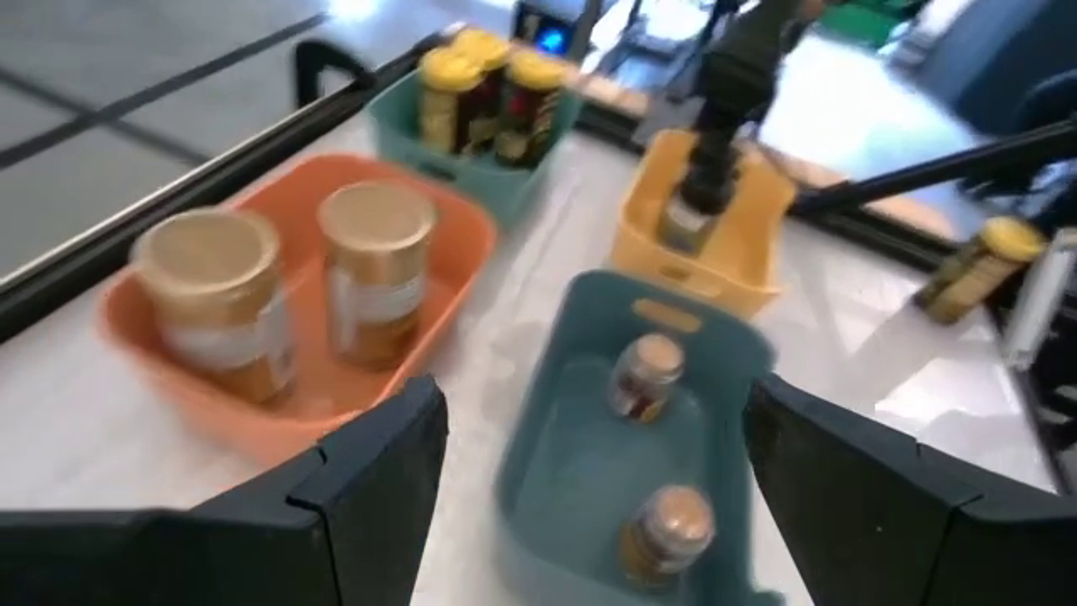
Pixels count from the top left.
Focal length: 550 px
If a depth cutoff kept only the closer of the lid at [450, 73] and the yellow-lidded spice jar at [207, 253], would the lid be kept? No.
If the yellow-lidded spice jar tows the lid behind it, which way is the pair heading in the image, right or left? Left.
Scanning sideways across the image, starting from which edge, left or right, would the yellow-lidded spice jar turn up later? Right.
